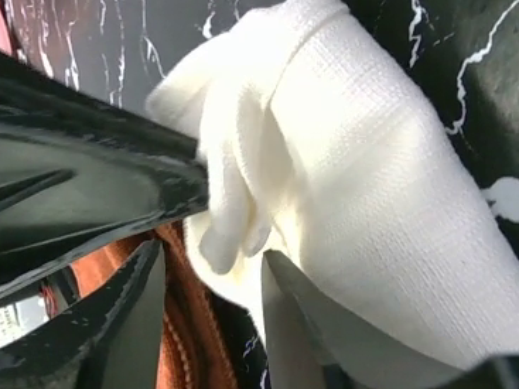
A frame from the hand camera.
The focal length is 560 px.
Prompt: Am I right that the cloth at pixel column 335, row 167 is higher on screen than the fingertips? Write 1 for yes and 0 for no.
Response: 1

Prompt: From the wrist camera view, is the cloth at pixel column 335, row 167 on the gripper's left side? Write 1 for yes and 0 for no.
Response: 0

